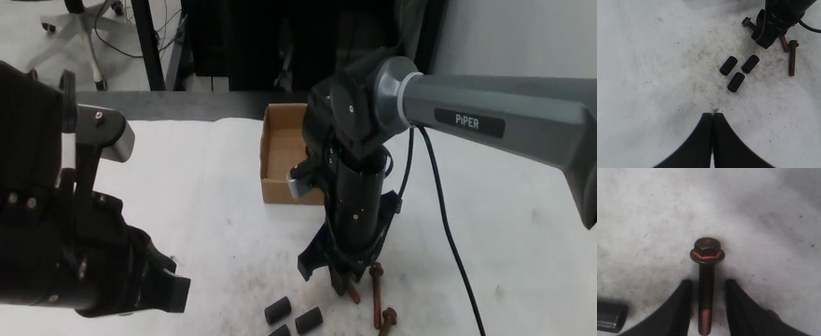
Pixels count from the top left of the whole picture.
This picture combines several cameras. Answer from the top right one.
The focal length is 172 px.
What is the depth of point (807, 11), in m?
0.400
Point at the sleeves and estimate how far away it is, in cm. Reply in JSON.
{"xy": [736, 82], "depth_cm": 29.7}
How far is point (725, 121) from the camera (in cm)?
10.1
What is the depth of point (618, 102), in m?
0.262
